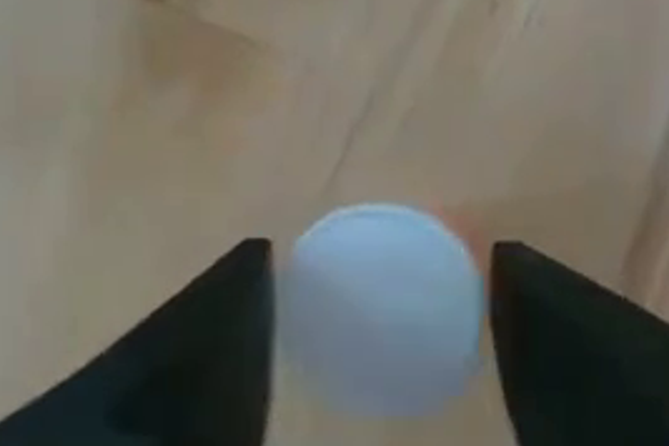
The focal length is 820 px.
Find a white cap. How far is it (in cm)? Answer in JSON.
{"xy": [379, 286], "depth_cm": 9.9}
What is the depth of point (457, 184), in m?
0.16
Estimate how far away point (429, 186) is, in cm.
15.8
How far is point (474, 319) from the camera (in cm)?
10.0
